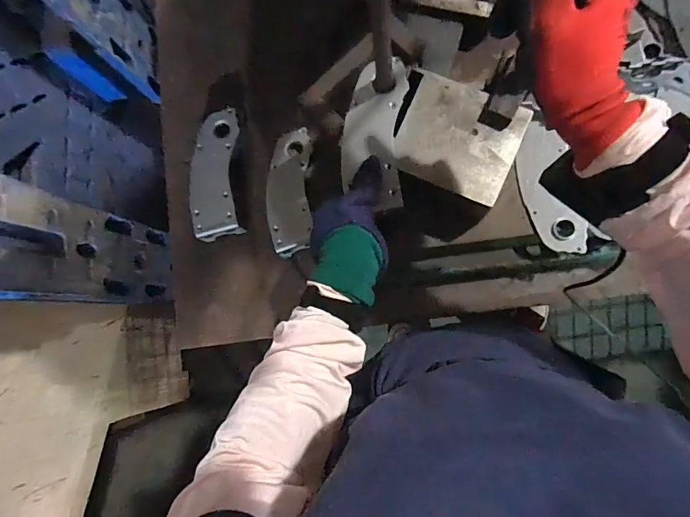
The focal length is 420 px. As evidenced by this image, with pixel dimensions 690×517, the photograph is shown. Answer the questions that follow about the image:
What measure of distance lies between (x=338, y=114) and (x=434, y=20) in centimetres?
18.1

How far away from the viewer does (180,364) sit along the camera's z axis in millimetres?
1196

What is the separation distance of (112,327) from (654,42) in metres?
1.108

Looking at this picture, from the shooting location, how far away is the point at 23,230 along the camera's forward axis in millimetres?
559

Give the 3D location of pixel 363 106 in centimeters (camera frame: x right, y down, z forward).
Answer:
(2.2, -16.7, 46.3)

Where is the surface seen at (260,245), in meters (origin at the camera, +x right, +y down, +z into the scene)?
(-0.118, -0.018, 0.603)

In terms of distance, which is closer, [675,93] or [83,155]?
[675,93]

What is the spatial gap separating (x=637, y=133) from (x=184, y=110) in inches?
22.97

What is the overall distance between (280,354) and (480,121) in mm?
321

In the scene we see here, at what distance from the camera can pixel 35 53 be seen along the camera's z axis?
724 mm

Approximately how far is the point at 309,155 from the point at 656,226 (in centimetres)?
44.4

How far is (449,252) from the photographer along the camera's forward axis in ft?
1.734

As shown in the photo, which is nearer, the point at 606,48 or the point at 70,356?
the point at 606,48

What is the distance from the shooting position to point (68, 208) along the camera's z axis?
62.8 centimetres

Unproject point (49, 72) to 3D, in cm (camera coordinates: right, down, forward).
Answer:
(-50.4, -31.8, 75.5)

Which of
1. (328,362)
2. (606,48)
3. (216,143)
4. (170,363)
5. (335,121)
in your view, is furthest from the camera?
(170,363)

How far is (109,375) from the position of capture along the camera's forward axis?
945 mm

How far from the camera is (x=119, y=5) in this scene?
76.5cm

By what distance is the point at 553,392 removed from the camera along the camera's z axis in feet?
0.866

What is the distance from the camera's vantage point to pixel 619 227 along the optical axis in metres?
0.269

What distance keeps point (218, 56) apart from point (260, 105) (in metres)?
0.105

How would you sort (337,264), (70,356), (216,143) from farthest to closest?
(70,356)
(216,143)
(337,264)

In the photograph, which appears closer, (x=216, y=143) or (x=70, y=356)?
(x=216, y=143)
